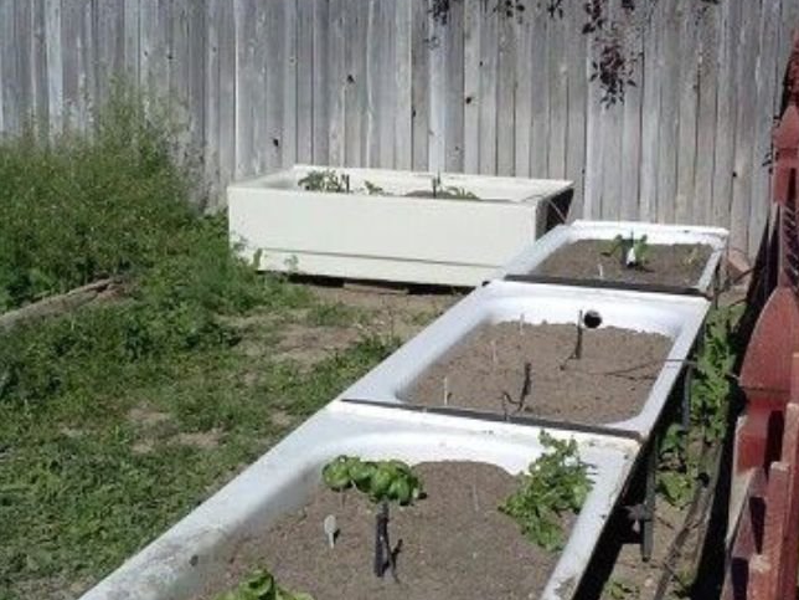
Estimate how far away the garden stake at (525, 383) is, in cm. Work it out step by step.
Opposite edges: (529, 361), (522, 411)
Real size ≈ 16.7 cm
Apparent size = √((529 - 522)² + (411 - 361)²) = 50 px
Focal length ≈ 1450 px
Depth = focal length × real size / apparent size = 1450 × 16.7 / 50 = 484.3 cm
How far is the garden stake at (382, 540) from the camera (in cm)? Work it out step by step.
Opposite edges: (384, 501), (381, 578)
Real size ≈ 18.2 cm
Apparent size = √((384 - 381)² + (578 - 501)²) = 77 px
Depth = focal length × real size / apparent size = 1450 × 18.2 / 77 = 342.7 cm
